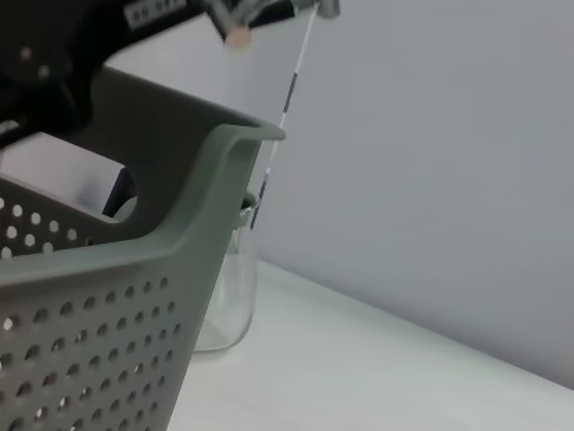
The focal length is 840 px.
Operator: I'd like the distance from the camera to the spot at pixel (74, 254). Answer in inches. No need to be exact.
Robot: 8in
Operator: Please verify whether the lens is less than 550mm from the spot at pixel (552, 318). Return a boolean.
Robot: false
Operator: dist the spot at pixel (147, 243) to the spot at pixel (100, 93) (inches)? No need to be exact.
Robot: 5in
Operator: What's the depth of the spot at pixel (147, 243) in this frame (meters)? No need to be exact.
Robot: 0.25m
